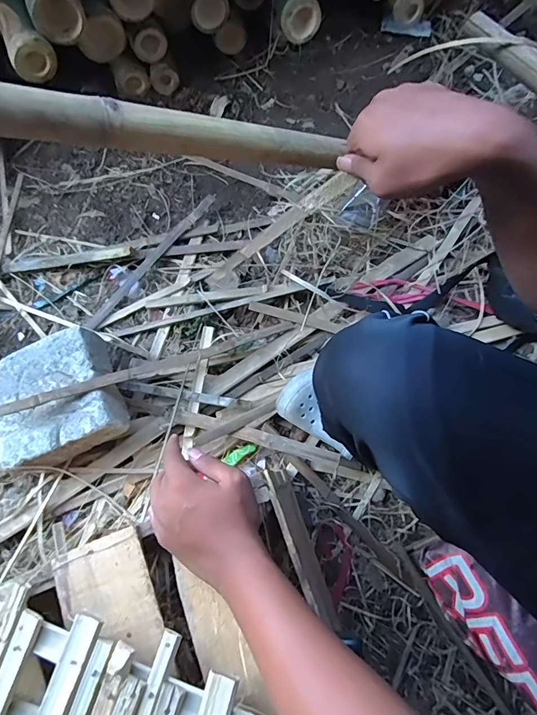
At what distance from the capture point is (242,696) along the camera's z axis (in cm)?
37.7

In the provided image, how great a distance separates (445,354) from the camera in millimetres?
317

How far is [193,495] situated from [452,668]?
578 mm

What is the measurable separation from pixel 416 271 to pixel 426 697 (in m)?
0.728

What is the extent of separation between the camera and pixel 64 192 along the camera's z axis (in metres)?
0.972

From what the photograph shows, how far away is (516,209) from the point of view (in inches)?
13.22

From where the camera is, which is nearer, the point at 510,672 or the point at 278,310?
the point at 510,672

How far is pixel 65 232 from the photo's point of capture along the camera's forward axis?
3.114 ft

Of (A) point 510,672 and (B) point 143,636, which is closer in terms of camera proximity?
(B) point 143,636

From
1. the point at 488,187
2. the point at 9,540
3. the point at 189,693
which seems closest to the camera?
the point at 488,187

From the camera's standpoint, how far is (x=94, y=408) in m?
0.697

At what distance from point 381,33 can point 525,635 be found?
4.035ft

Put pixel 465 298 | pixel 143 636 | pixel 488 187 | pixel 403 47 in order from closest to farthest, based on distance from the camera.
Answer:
1. pixel 488 187
2. pixel 143 636
3. pixel 465 298
4. pixel 403 47

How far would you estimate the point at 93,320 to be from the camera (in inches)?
34.52

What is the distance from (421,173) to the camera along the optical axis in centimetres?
31.9

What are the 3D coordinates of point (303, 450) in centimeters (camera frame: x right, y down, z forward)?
(5.9, 15.8, 72.4)

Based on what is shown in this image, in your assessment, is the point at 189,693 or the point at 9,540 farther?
the point at 9,540

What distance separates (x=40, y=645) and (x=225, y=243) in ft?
2.386

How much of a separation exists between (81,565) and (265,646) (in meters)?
0.215

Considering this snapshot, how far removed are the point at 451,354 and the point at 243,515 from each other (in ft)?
0.766

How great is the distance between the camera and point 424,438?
0.310 meters

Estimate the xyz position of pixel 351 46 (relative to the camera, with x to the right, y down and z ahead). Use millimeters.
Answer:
(200, -748, 1027)

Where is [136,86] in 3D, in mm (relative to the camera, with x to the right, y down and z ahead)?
(-306, -630, 997)
